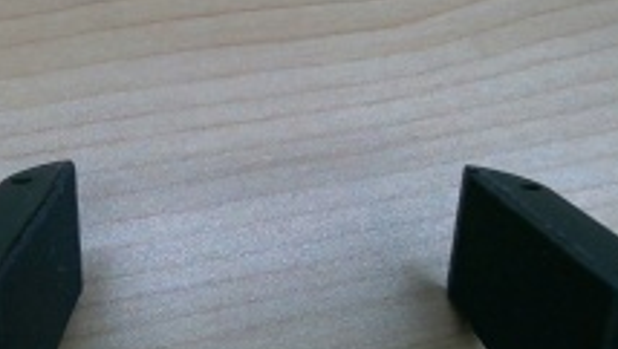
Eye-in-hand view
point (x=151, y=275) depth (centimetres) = 10.9
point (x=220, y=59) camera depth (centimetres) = 13.5
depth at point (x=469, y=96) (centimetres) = 13.9
